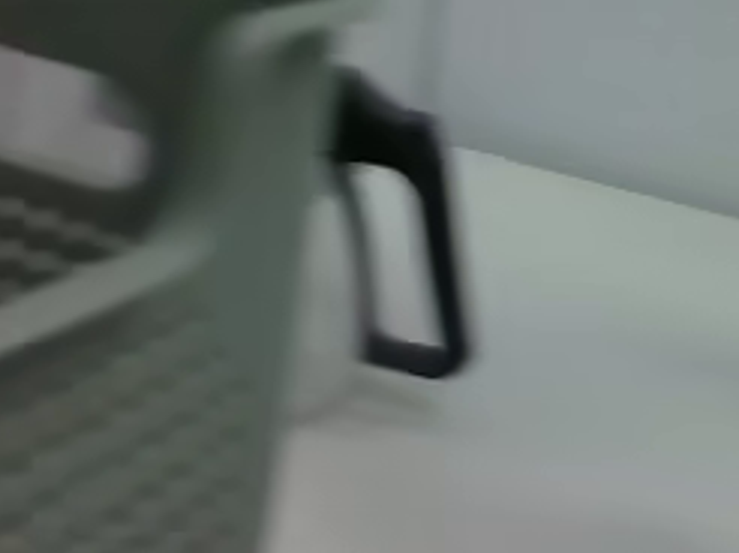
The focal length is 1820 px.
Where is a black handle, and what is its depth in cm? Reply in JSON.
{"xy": [377, 133], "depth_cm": 60.6}
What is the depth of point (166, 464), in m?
0.33
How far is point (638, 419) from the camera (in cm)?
68.0
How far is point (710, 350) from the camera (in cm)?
76.1
